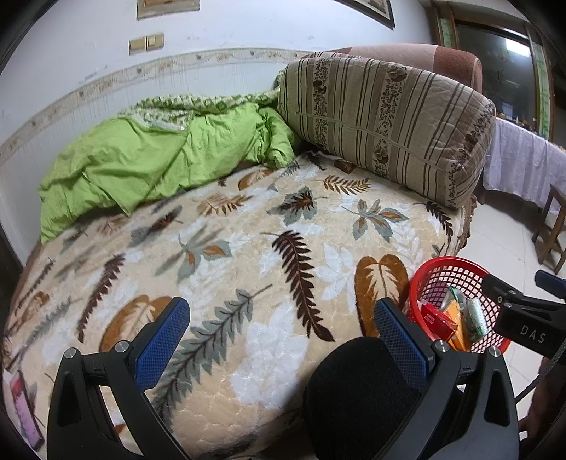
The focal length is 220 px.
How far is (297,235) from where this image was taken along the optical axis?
15.88 inches

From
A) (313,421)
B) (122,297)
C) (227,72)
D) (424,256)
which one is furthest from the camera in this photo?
(227,72)

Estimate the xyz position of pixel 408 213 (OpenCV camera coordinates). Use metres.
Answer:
(0.284, -0.049, 0.430)

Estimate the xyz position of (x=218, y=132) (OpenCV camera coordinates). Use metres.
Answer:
(-0.231, -0.372, 0.695)

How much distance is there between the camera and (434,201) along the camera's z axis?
0.46 meters

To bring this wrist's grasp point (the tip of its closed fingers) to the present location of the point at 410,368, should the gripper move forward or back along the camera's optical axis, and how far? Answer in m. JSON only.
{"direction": "back", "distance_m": 0.066}

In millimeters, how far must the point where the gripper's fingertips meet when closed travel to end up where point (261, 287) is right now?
179

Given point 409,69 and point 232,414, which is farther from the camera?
point 409,69

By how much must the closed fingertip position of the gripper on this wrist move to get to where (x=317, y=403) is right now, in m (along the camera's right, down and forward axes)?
(0.031, 0.112, 0.016)

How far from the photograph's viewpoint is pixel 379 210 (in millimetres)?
452

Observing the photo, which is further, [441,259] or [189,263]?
[189,263]

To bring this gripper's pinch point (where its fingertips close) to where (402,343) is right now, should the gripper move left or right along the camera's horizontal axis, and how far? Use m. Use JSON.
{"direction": "right", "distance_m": 0.052}

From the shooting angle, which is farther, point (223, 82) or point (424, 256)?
point (223, 82)

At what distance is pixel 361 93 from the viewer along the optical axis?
0.51 m

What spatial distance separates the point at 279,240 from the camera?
0.40 meters

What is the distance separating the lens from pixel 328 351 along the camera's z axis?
0.23 metres

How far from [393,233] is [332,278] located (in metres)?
0.18

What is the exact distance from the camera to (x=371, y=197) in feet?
1.68

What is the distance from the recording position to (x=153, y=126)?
0.59 meters

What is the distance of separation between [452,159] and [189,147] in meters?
0.79

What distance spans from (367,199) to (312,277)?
296mm

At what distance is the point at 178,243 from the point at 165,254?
3.8 cm

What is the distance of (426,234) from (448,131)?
25.2cm

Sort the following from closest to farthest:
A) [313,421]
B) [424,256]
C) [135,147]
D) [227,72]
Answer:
[313,421], [424,256], [135,147], [227,72]

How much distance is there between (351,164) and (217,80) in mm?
769

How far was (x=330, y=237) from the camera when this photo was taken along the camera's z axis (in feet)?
1.26

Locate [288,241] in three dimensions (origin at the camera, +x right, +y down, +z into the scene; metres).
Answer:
(0.011, 0.011, 0.389)
